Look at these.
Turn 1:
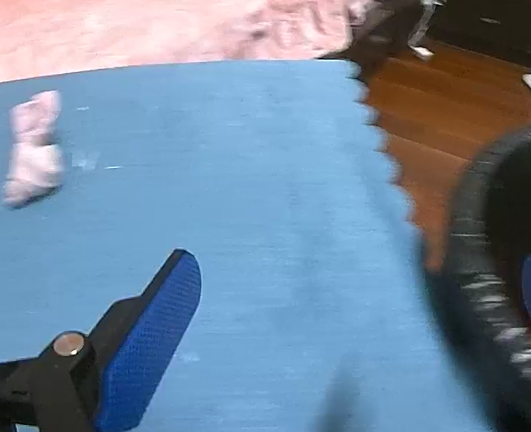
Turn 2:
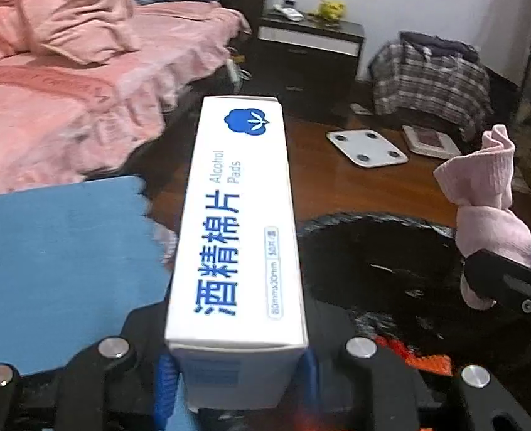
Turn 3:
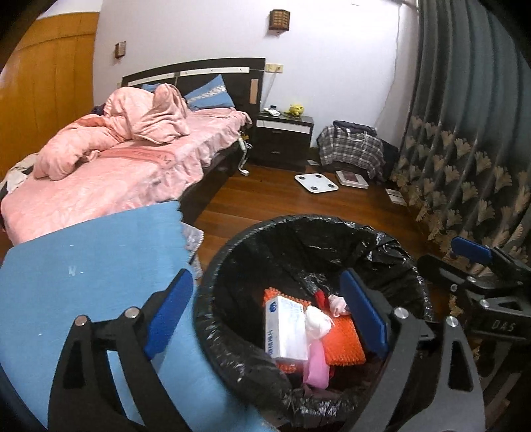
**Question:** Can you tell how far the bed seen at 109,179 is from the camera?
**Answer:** Approximately 23.1 inches.

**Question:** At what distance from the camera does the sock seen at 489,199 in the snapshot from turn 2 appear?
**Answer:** Approximately 6.0 inches.

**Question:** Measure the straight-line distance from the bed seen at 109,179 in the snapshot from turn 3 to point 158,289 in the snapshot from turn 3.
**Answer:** Around 23.7 inches.

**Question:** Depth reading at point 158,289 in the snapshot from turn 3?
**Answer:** It's 9.7 inches away.

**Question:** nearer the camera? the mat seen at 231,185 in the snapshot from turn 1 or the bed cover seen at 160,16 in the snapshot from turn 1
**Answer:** The mat is nearer.

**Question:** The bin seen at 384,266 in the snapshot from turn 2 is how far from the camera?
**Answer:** The bin seen at 384,266 in the snapshot from turn 2 sits about 16.8 inches away.

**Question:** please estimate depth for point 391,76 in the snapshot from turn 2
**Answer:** The depth is 67.6 inches.

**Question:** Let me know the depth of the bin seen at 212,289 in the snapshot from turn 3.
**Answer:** Somewhere near 9.3 inches.

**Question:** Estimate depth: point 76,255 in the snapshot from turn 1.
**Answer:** Somewhere near 9.9 inches.

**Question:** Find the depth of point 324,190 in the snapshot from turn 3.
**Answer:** Around 61.3 inches.

